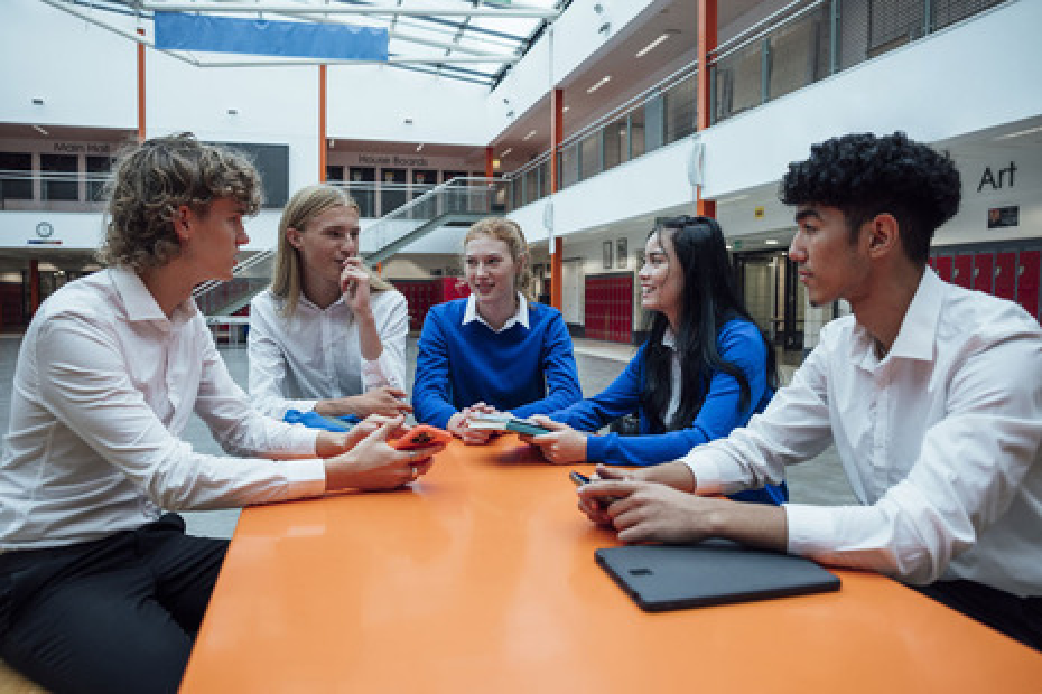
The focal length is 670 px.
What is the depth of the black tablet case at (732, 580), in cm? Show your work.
Opposite edges: (613, 580), (824, 568)
Real span: about 30.2 cm
Apparent span = sqrt((824 - 613)^2 + (580 - 568)^2) = 211 px
Distance = focal length * real span / apparent span = 670 * 30.2 / 211 = 95.9 cm
